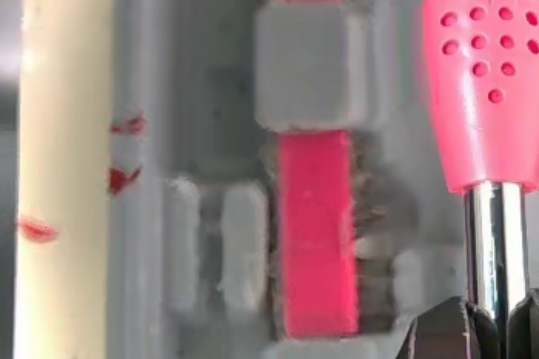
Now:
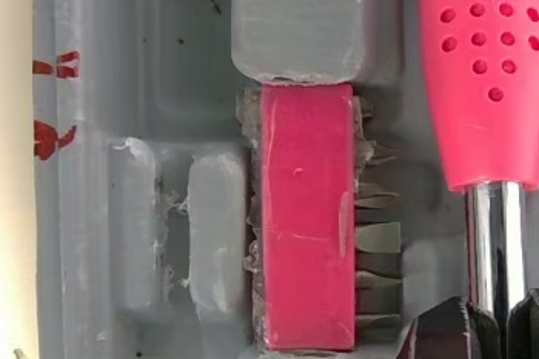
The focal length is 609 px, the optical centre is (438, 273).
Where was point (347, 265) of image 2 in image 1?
[348, 266]
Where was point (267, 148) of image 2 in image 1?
[284, 180]
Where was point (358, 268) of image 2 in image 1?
[357, 272]
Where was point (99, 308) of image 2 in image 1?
[151, 312]
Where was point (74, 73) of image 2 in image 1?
[139, 130]
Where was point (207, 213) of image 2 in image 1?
[237, 233]
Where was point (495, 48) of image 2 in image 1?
moved
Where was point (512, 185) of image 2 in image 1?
moved
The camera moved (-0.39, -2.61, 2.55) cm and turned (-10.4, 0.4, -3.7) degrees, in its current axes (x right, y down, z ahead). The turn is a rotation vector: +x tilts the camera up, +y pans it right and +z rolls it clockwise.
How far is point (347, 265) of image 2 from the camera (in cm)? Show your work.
Same point in image 1: (348, 266)
Lens distortion: small
With the camera's turn undone = (348, 266) rotated by (10.4, -0.4, 3.7) degrees = (346, 148)
Parallax in y = 148 - 265 = -117 px
Pixels from centre = 148 - 273 = -125 px
Depth = (focal length * move down - pixels from centre * move ahead) / parallax = (609 * (-2.61) - (-125) * 2.55) / (-117) = (-1589.49 - (-318.75)) / (-117) = -1270.74 / (-117) = 10.9 cm
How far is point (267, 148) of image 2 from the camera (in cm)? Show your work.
Same point in image 1: (284, 180)
Lens distortion: small
With the camera's turn undone = (284, 180) rotated by (10.4, -0.4, 3.7) degrees = (282, 51)
Parallax in y = 51 - 148 = -97 px
Pixels from centre = 51 - 273 = -222 px
Depth = (focal length * move down - pixels from centre * move ahead) / parallax = (609 * (-2.61) - (-222) * 2.55) / (-97) = (-1589.49 - (-566.1)) / (-97) = -1023.39 / (-97) = 10.6 cm
